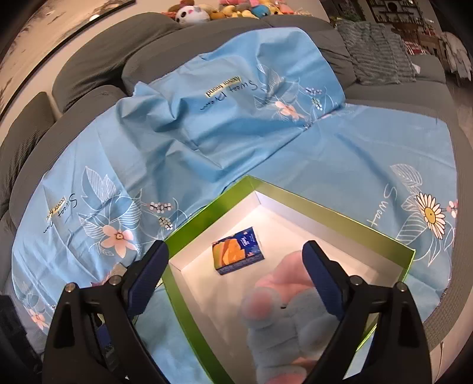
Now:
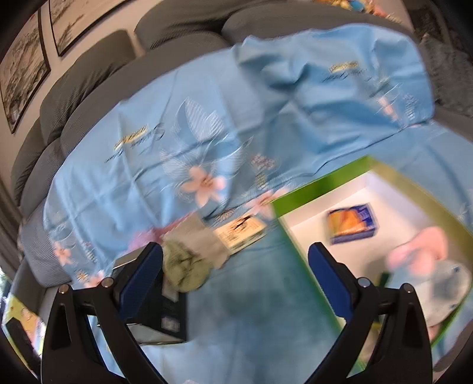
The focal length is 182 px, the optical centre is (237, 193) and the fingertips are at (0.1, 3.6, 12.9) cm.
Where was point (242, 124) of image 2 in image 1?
[129, 181]
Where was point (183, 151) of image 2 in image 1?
[93, 213]
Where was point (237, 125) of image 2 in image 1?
[124, 184]
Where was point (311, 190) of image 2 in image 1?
[199, 224]
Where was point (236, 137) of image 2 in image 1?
[127, 194]
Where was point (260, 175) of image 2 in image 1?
[163, 217]
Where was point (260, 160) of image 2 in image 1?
[157, 205]
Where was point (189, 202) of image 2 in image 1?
[112, 255]
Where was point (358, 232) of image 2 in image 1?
[241, 260]
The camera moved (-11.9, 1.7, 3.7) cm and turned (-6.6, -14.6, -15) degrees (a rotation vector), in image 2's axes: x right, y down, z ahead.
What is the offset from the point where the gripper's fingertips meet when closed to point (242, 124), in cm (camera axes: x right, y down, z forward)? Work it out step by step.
Match in image 1: (129, 181)
Lens distortion: too large to triangulate
Estimated depth ~ 31.6 cm
Right of the camera ~ 0.9 cm
Down from the camera ~ -12.5 cm
From the fingertips = (right, down, depth) - fingertips = (0.9, -12.5, 31.6) - (0.1, 3.6, 12.9) = (0.8, -16.1, 18.7) cm
Between the fingers? no
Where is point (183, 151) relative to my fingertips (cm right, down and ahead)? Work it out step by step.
Match in image 1: (93, 213)
Lens distortion: too large to triangulate
Estimated depth ~ 33.5 cm
Right of the camera ~ -10.5 cm
Down from the camera ~ -8.2 cm
From the fingertips = (right, down, depth) - fingertips = (-10.5, -8.2, 33.5) - (0.1, 3.6, 12.9) = (-10.6, -11.8, 20.6) cm
Between the fingers? no
